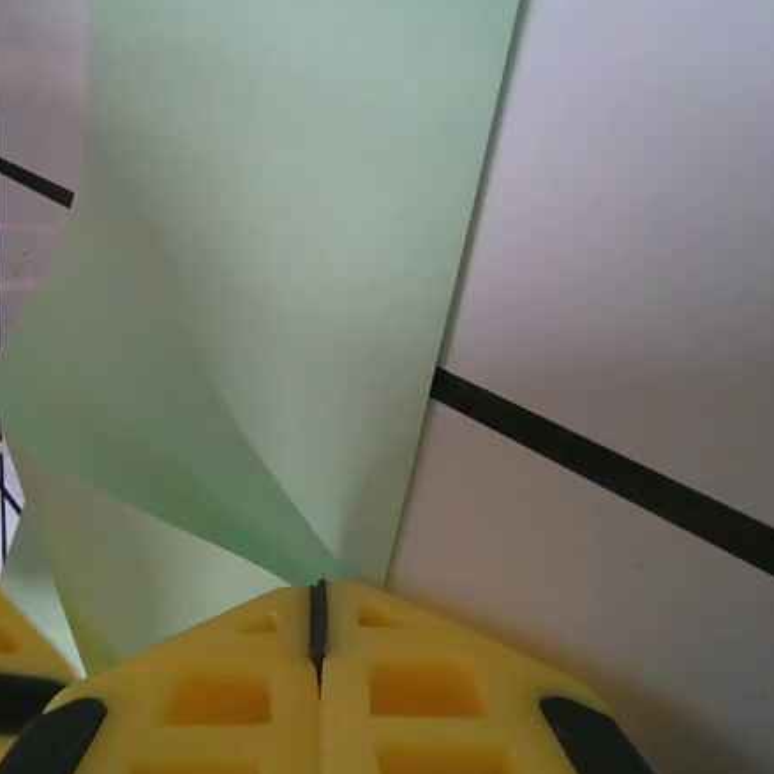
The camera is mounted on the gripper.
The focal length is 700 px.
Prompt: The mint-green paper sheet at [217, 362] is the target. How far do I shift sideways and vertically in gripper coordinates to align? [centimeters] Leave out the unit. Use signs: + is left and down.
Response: 1.7, -2.2

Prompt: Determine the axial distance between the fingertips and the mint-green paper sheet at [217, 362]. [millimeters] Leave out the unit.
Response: 36

